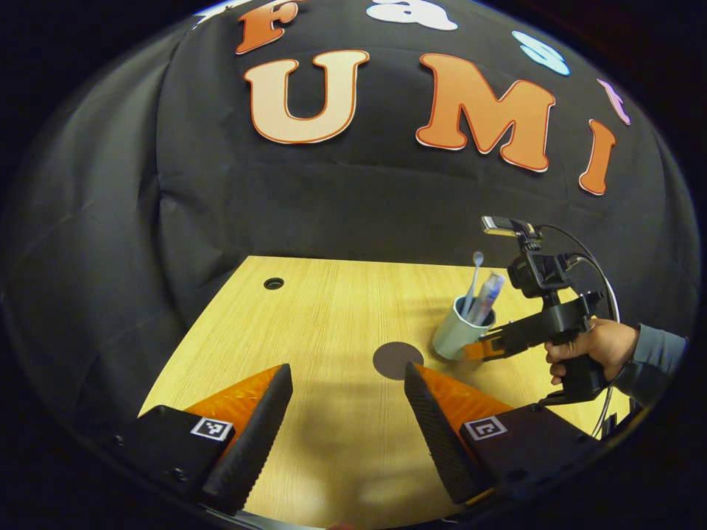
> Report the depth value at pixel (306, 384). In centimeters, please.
Around 35.5 cm
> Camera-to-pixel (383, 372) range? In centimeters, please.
Around 38.6 cm
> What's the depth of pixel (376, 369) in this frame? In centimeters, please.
Around 39.1 cm
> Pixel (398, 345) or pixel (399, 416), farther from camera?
Pixel (398, 345)
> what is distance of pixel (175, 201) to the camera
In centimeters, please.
Around 47.5 cm
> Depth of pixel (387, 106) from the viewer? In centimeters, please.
Around 41.9 cm
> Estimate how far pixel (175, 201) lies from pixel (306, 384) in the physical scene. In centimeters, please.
Around 59.5 cm
